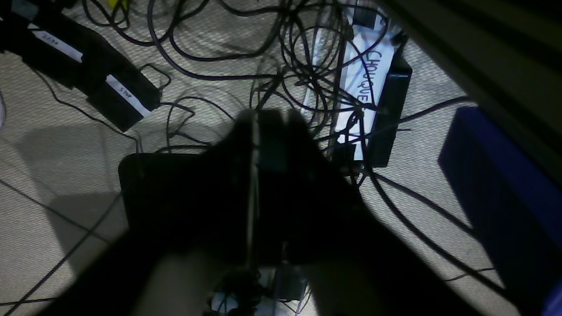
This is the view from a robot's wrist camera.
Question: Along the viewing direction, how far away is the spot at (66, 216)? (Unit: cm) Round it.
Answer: ~82 centimeters

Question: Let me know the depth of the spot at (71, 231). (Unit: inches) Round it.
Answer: ~33 inches

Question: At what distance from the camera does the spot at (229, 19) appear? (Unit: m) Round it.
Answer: ~0.60 meters

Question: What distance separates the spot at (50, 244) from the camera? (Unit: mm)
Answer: ~859 millimeters

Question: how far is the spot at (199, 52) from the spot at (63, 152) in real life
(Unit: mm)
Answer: ~363 millimeters

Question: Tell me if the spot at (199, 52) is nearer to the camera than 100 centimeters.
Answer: Yes

